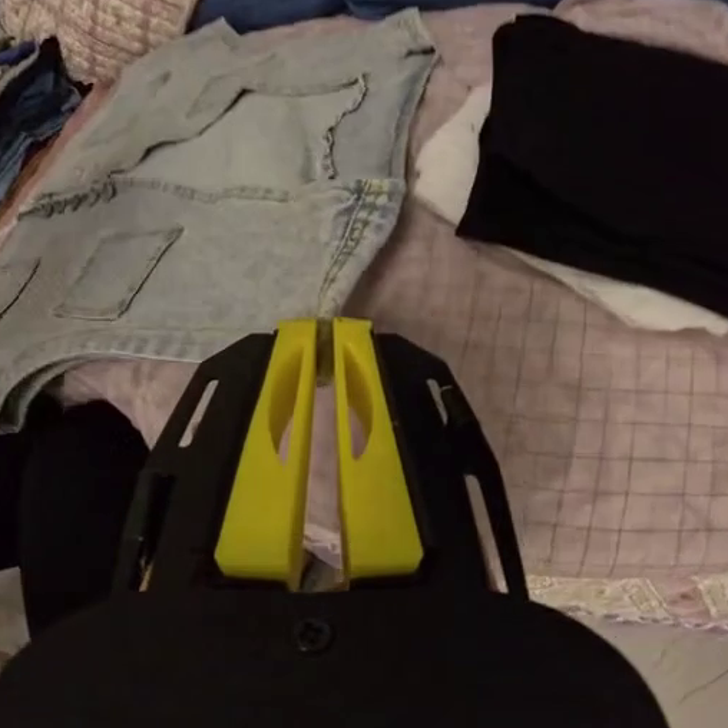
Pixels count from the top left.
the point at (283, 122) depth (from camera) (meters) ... 0.704
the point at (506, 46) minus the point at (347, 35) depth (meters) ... -0.275
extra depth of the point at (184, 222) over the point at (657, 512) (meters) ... 0.340
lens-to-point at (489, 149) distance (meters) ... 0.477
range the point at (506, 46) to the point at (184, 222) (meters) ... 0.675
